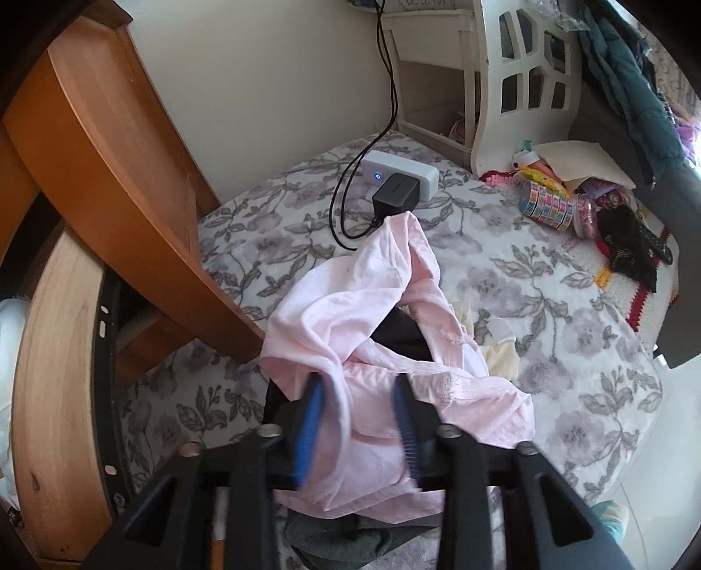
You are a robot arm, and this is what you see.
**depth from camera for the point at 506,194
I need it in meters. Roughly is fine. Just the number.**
0.35

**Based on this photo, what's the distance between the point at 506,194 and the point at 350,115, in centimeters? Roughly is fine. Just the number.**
36

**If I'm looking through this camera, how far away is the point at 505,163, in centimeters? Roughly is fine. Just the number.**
37

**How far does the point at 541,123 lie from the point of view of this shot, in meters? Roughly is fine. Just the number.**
0.35

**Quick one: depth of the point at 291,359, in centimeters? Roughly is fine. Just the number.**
11

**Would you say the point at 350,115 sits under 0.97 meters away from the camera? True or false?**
True.

